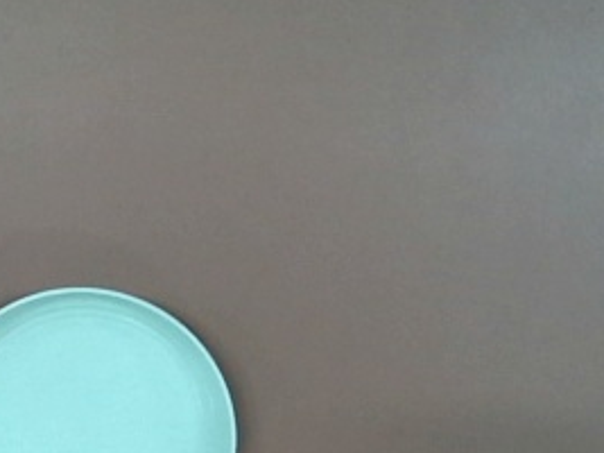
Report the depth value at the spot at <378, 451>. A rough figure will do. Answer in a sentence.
From where the picture was taken, the spot at <378, 451> is about 59cm away.

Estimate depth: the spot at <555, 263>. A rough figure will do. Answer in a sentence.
The depth of the spot at <555, 263> is 61cm.

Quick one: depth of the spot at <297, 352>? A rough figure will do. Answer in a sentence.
The range from the camera to the spot at <297, 352> is 58cm.

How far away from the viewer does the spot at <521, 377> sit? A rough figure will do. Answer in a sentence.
The distance between the lens and the spot at <521, 377> is 61cm.

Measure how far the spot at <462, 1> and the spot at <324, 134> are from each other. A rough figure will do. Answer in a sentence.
The 3D distance between the spot at <462, 1> and the spot at <324, 134> comes to 12cm.

